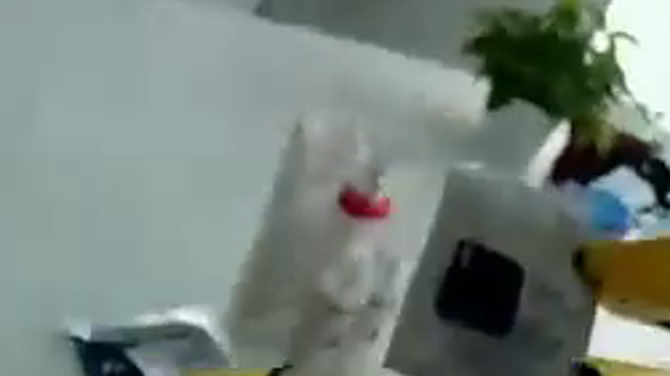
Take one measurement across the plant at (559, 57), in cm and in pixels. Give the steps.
Actual size: about 32.1 cm
Opposite edges: (475, 26), (625, 82)
Apparent size = sqrt((625 - 475)^2 + (82 - 26)^2) = 160 px
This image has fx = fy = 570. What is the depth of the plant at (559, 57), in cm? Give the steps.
Distance = focal length * actual size / apparent size = 570 * 32.1 / 160 = 114.4 cm
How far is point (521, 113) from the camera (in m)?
1.05
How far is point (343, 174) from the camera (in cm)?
37.3
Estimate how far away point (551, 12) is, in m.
1.09
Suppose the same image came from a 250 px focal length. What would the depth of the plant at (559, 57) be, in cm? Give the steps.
Distance = focal length * actual size / apparent size = 250 * 32.1 / 160 = 50.2 cm
